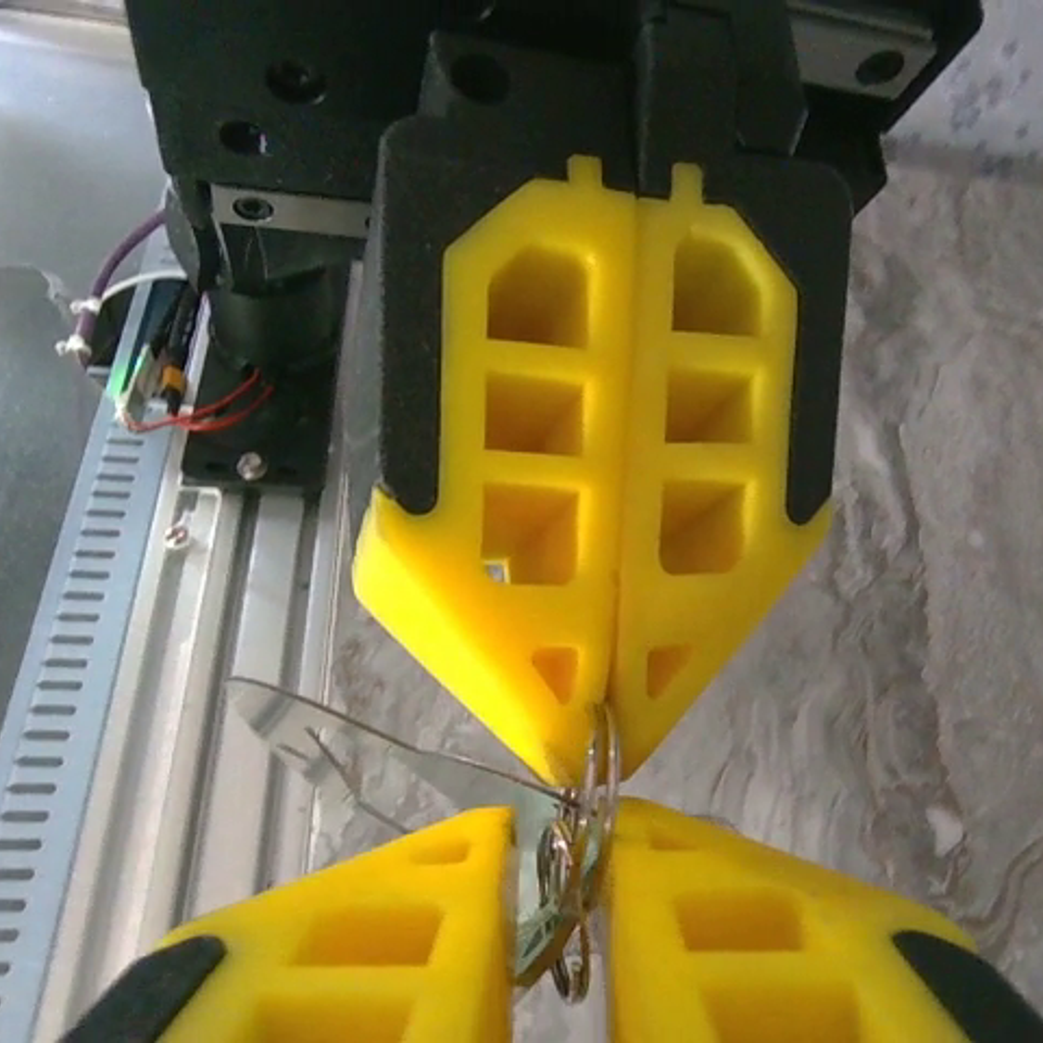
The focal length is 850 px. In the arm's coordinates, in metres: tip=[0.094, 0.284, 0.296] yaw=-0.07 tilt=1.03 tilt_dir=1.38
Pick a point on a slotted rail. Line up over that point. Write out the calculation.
Slotted rail: at (70, 720)
Spot straight below the gripper: (557, 843)
Error right in the picture ≈ -0.154 m
Error up in the picture ≈ 0.107 m
Picture right, in the arm's axes = (cos(yaw), sin(yaw)) = (cos(-0.07), sin(-0.07)) = (0.998, -0.070)
Picture up, in the arm's axes = (-sin(yaw), cos(yaw)) = (0.070, 0.998)
Move = error right × picture right + error up × picture up = -0.154 × (0.998, -0.070) + 0.107 × (0.070, 0.998) = (-0.146, 0.118) m
Target = tip + move = (0.094, 0.284) + (-0.146, 0.118) = (-0.052, 0.402) m
Length of the move = √((-0.146)² + 0.118²) = 0.188 m
Lined up before moving (within 0.02 m)? 0.188 ≥ 0.02, so no
